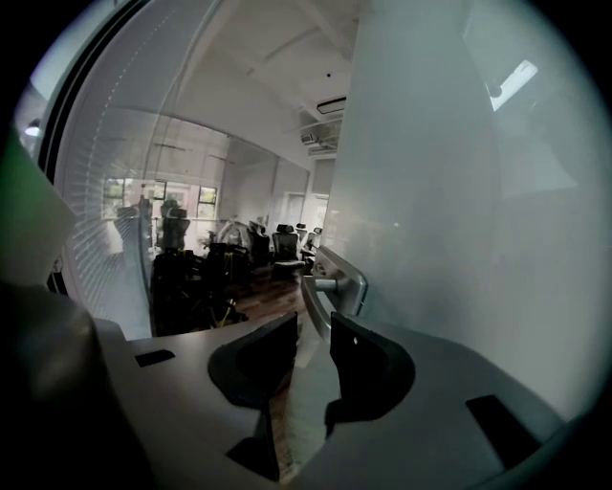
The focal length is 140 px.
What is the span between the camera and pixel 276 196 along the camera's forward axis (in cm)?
348.7

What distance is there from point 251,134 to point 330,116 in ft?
6.313

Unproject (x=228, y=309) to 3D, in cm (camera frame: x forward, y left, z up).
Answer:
(117.0, 75.4, -62.0)

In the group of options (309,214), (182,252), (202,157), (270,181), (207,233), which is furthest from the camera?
(309,214)

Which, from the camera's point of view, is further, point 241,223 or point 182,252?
point 241,223

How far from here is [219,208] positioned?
2.525 metres

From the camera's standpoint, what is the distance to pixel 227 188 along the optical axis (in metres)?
2.507

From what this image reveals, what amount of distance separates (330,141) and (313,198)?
1.705 m

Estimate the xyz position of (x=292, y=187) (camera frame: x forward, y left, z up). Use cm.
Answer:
(373.2, 46.1, 151.1)

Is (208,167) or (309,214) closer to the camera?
(208,167)

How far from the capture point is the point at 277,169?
322.9cm

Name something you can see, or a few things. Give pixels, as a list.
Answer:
- handle [338,282]
- door [460,190]

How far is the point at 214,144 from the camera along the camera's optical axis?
79.53 inches

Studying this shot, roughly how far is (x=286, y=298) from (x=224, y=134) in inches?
121.02

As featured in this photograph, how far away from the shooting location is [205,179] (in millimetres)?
2133

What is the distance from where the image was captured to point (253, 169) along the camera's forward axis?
2.793m

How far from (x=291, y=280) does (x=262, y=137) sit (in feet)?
9.962

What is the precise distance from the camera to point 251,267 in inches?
79.85
